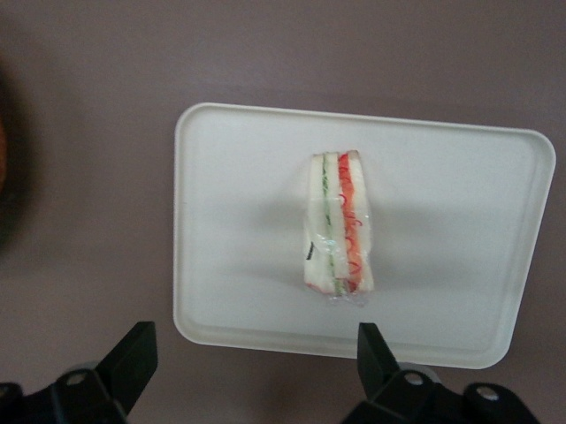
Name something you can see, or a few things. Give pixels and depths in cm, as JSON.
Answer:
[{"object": "tray", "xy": [239, 177], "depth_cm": 35.6}, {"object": "sandwich", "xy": [340, 225], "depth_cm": 32.2}]

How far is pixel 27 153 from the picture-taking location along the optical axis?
0.361 metres

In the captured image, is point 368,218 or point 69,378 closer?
point 69,378

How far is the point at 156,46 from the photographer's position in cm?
33.3

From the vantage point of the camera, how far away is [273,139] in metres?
0.346

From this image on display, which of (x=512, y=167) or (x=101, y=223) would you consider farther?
(x=101, y=223)

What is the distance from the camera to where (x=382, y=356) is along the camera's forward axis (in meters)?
0.117

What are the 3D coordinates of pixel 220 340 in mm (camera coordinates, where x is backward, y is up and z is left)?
(-394, -143, 75)

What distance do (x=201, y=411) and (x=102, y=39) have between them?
431 mm

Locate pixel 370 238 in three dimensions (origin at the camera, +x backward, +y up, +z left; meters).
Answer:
(-0.328, -0.021, -0.081)

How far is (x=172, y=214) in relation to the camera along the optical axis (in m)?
0.369

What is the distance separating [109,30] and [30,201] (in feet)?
0.660

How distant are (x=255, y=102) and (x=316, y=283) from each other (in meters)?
0.189

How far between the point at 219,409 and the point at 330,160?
1.077ft

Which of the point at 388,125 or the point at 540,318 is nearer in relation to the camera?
the point at 388,125

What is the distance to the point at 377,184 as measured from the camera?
35.0 cm

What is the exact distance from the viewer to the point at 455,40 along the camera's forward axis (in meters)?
0.319

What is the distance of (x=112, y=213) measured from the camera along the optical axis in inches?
14.63
